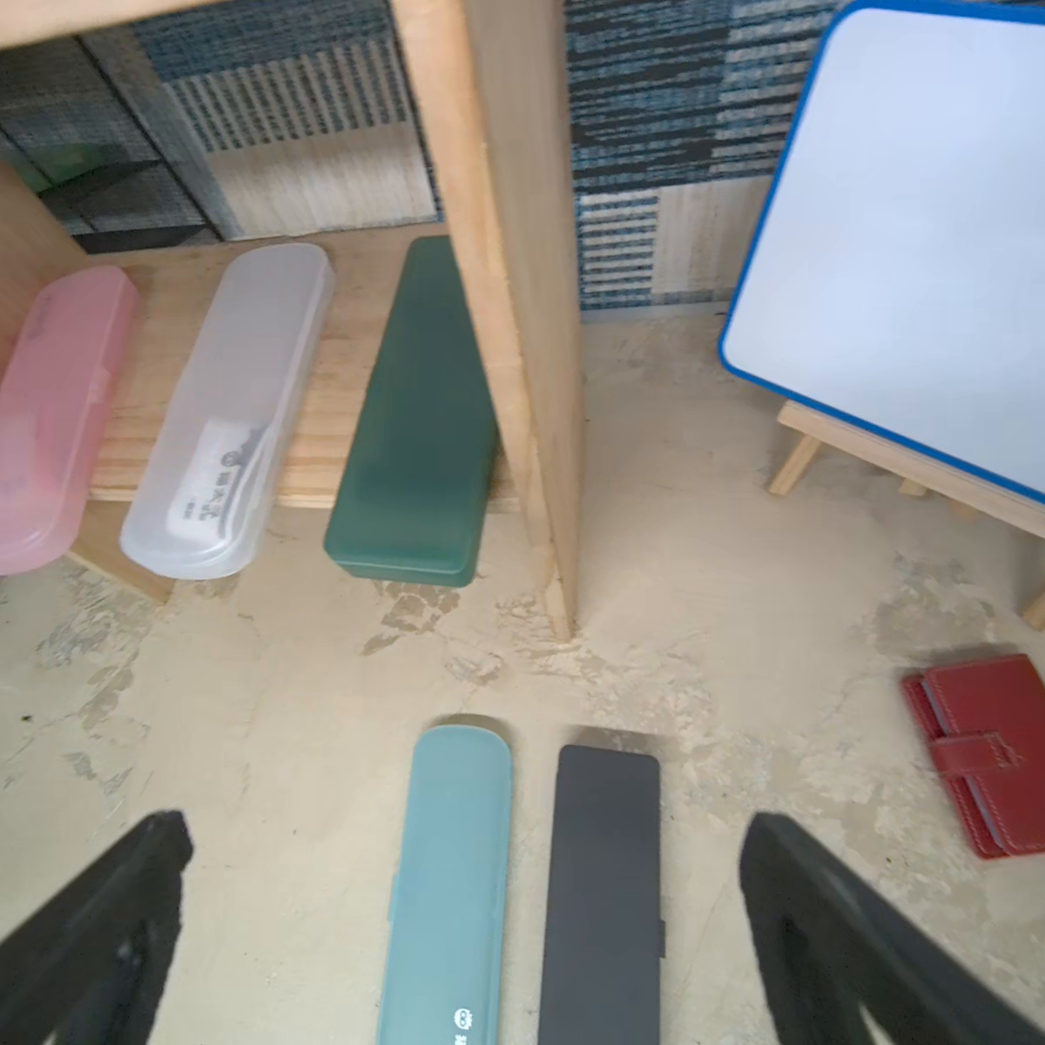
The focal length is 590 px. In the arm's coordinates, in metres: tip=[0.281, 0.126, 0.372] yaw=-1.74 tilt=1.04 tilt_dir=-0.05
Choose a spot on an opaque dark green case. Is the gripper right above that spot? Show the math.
Opaque dark green case: pixel (416, 407)
Spot straight below the gripper: (568, 902)
Error right in the picture ≈ -0.050 m
Error up in the picture ≈ 0.199 m
Picture right, in the arm's axes = (cos(yaw), sin(yaw)) = (cos(-1.74), sin(-1.74)) = (-0.168, -0.986)
Picture up, in the arm's axes = (-sin(yaw), cos(yaw)) = (0.986, -0.168)
Move = error right × picture right + error up × picture up = -0.050 × (-0.168, -0.986) + 0.199 × (0.986, -0.168) = (0.205, 0.016) m
Goal = tip + move = (0.281, 0.126) + (0.205, 0.016) = (0.486, 0.142) m
Distance to move = √(0.205² + 0.016²) = 0.206 m
Lined up (within 0.02 m)? 0.206 ≥ 0.02, so no
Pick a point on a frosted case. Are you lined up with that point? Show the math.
Frosted case: pixel (231, 407)
Spot straight below the gripper: (568, 902)
Error right in the picture ≈ -0.164 m
Error up in the picture ≈ 0.223 m
Picture right, in the arm's axes = (cos(yaw), sin(yaw)) = (cos(-1.74), sin(-1.74)) = (-0.168, -0.986)
Picture up, in the arm's axes = (-sin(yaw), cos(yaw)) = (0.986, -0.168)
Move = error right × picture right + error up × picture up = -0.164 × (-0.168, -0.986) + 0.223 × (0.986, -0.168) = (0.247, 0.124) m
Goal = tip + move = (0.281, 0.126) + (0.247, 0.124) = (0.528, 0.250) m
Distance to move = √(0.247² + 0.124²) = 0.276 m
Lined up (within 0.02 m)? 0.276 ≥ 0.02, so no
